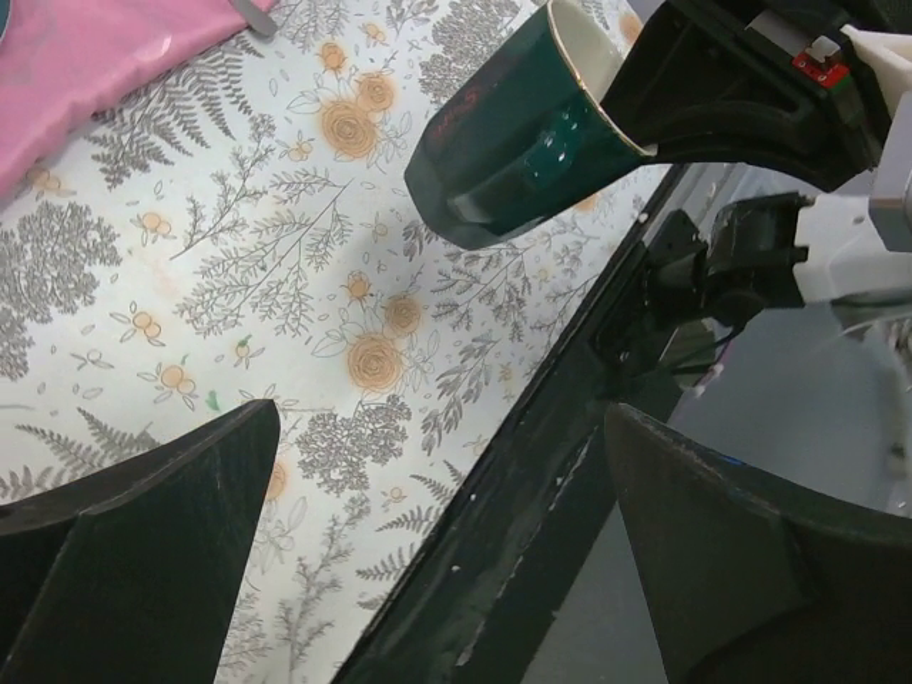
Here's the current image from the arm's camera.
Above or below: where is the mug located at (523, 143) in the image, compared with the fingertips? Above.
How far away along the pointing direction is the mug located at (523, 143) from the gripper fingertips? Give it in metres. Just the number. 0.140
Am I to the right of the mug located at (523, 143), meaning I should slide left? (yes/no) No.
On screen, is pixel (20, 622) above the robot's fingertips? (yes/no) No.
